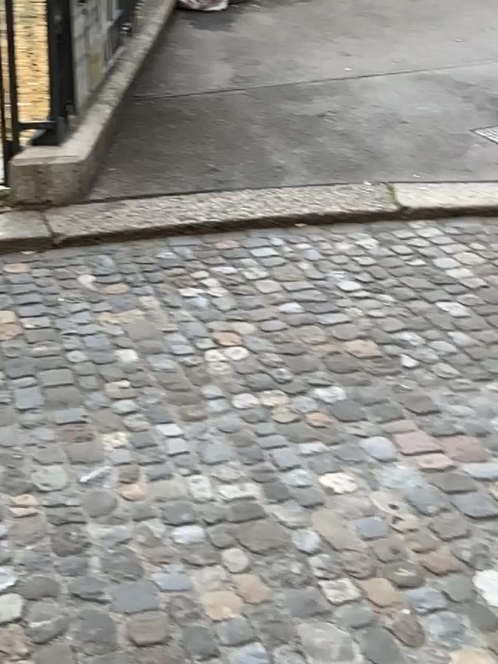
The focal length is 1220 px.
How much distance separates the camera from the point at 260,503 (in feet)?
9.41

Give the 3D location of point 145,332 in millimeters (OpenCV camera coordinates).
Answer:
(-324, 1, 3838)

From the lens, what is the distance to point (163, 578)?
2.59m

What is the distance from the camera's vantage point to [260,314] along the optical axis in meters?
3.97

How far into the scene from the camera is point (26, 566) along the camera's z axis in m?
2.62

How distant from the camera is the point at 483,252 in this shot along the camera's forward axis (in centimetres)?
452

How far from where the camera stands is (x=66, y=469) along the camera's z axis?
3.02 meters

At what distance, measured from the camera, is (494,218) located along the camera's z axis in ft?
16.0

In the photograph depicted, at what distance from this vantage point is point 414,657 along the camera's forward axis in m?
2.34

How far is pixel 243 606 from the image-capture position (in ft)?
8.18
